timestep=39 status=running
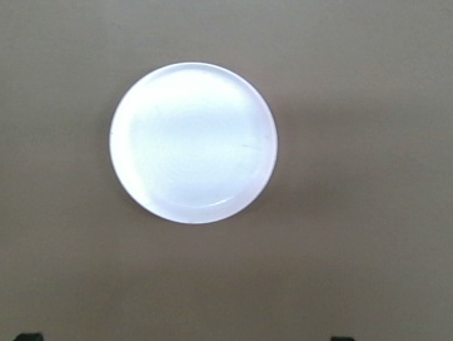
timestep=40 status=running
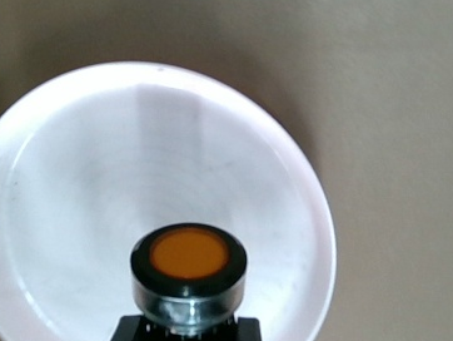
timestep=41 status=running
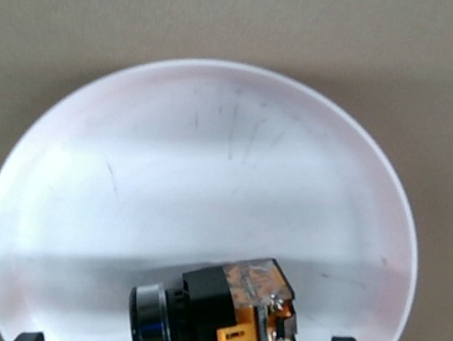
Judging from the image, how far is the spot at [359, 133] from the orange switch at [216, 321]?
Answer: 94 mm
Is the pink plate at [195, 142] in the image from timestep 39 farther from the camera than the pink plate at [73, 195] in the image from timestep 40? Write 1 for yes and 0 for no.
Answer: 1
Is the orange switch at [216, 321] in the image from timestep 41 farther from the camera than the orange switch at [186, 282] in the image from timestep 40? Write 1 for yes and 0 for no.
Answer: 1
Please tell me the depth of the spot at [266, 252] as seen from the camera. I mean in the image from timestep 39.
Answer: 598 mm
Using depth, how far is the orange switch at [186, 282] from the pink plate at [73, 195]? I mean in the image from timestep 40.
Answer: 132 mm
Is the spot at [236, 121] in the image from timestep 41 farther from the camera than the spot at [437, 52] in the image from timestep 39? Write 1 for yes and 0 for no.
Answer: 0
